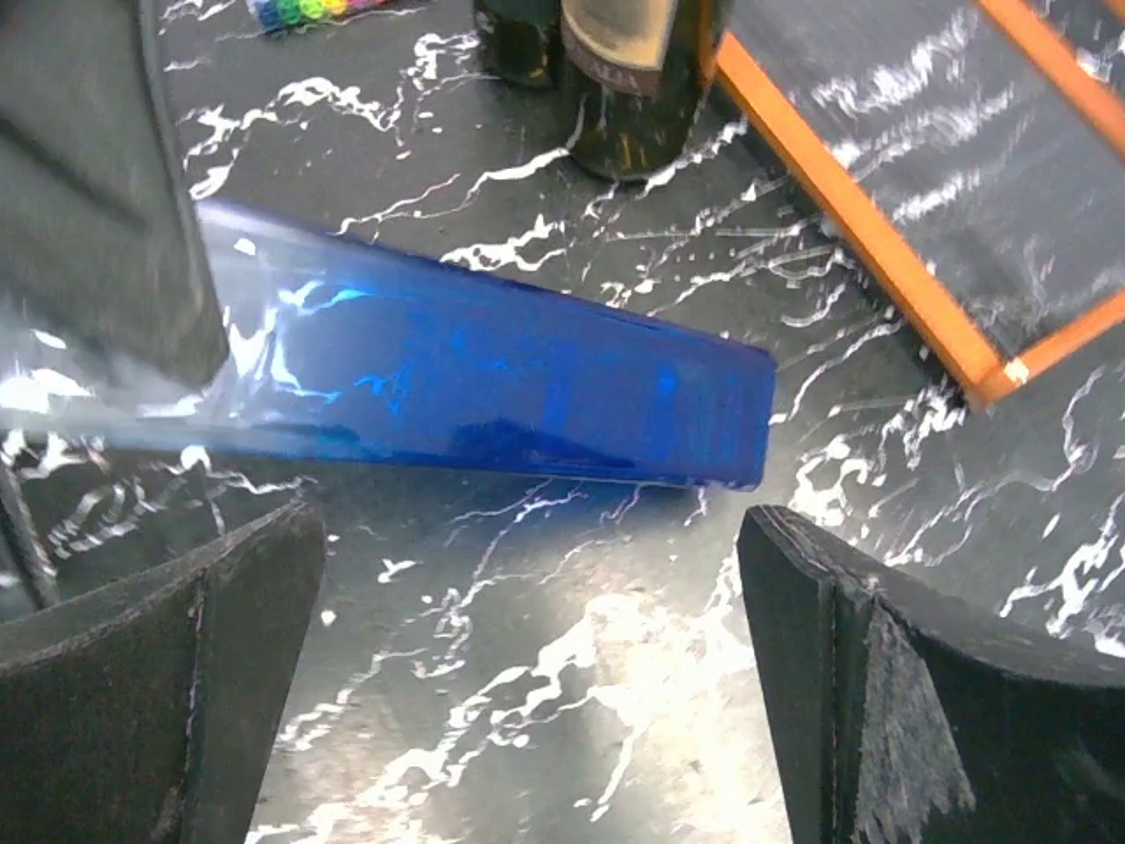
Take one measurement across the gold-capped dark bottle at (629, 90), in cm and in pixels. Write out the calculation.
Physical span ≈ 6.7 cm
Edge pixels: (563, 90), (705, 90)
Span in pixels = 705 - 563 = 142 px
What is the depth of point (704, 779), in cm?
31.9
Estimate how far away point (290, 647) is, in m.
0.13
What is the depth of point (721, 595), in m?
0.34
